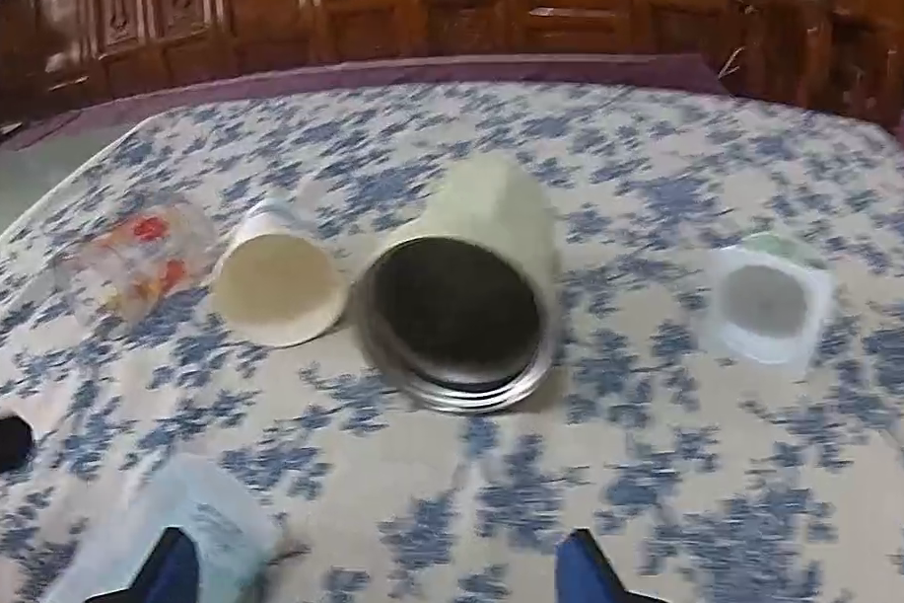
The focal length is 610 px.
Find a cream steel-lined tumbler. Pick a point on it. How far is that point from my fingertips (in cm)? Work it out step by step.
Where the fingertips would meet: pixel (381, 553), depth ≈ 12.9 cm
Cream steel-lined tumbler: pixel (465, 299), depth ≈ 28.7 cm
Forward = object depth - fingertip depth = 28.7 - 12.9 = 15.8 cm
Right of the fingertips ≈ 4.2 cm
Down from the fingertips ≈ -7.8 cm
Straight-line distance = √(forward² + right² + down²) = √(15.8² + 4.2² + (-7.8)²) = 18.1 cm
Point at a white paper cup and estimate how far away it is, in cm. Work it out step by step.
Pixel: (278, 289)
Opposite edges: (229, 243), (333, 326)
Span in pixels = √((333 - 229)² + (326 - 243)²) = 133 px
Real span ≈ 7.4 cm
Depth = focal length · real span / span in pixels = 610 · 7.4 / 133 = 33.9 cm
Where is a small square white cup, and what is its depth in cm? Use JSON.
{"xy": [766, 304], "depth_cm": 25.7}
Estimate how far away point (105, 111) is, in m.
1.394
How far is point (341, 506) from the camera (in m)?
0.257
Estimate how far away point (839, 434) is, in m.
0.235
